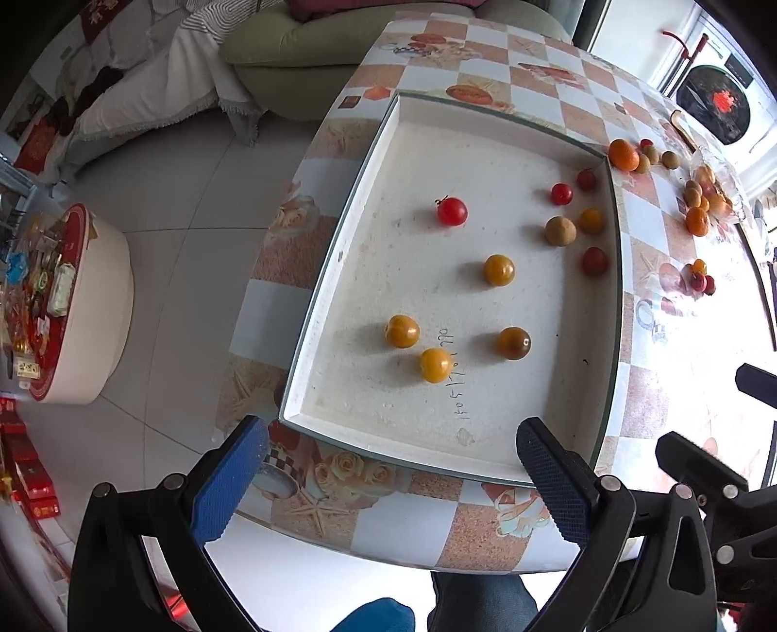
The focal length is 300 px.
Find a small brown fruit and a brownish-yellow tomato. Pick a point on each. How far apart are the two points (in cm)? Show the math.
Small brown fruit: pixel (559, 229), depth ~ 19.1 cm
Brownish-yellow tomato: pixel (403, 332), depth ~ 18.6 cm
Offset in the image plane ~ 14.3 cm
Depth offset = 19.1 - 18.6 = 0.5 cm
Distance = sqrt(offset in the image plane**2 + depth offset**2) = sqrt(14.3**2 + 0.5**2) = 14.3 cm
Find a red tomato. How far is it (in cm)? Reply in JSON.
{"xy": [451, 211], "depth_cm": 20.0}
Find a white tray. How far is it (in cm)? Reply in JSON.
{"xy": [360, 394], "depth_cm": 19.9}
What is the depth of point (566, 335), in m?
0.20
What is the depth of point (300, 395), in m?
0.20
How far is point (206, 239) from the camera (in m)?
0.88
